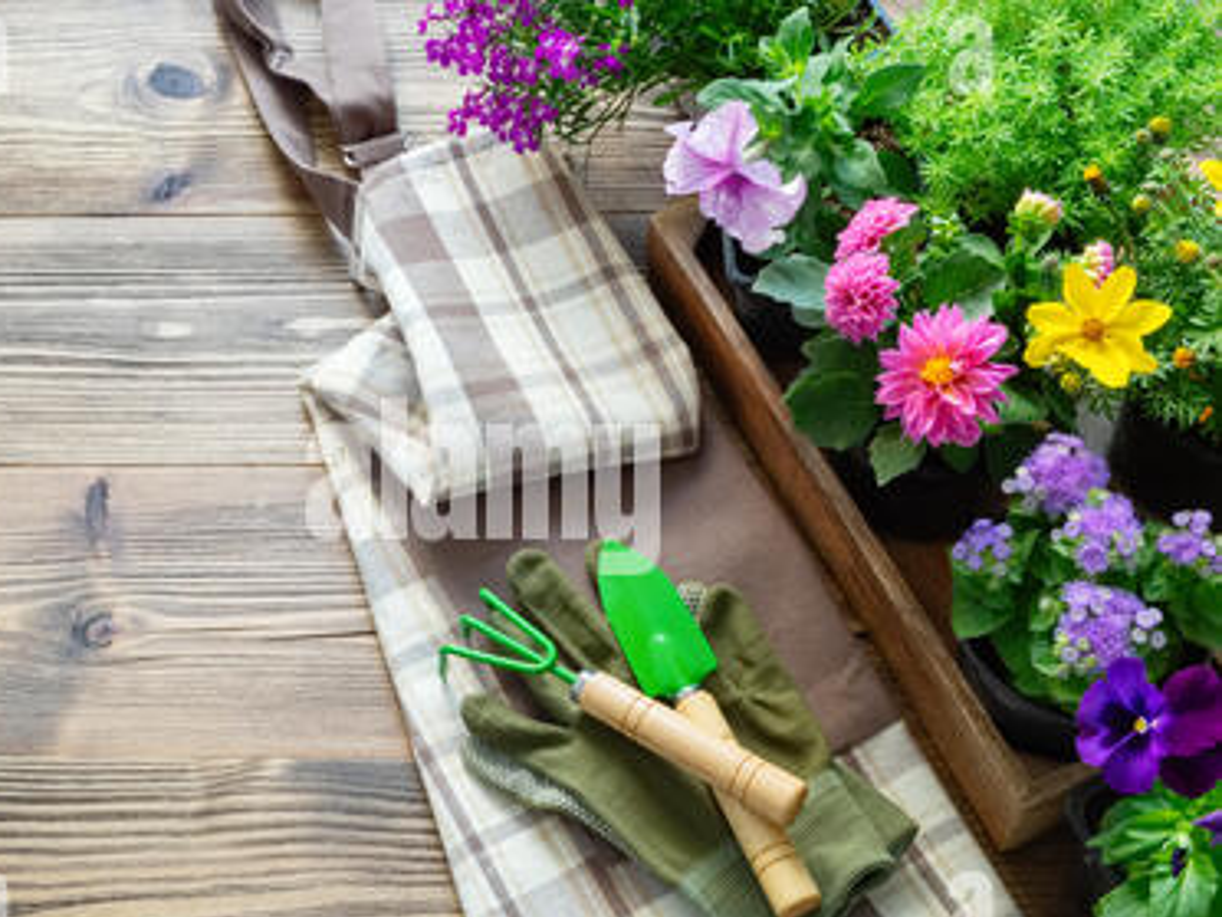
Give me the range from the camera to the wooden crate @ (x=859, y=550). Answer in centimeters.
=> Approx. 104.6 centimeters
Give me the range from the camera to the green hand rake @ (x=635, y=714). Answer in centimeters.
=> Approx. 99.5 centimeters
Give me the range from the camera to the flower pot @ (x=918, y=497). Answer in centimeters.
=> Approx. 103.2 centimeters
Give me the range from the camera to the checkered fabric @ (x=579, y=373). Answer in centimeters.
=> Approx. 113.0 centimeters
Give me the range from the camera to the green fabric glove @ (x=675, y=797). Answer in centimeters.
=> Approx. 101.4 centimeters
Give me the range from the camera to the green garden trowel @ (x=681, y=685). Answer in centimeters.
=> Approx. 103.0 centimeters
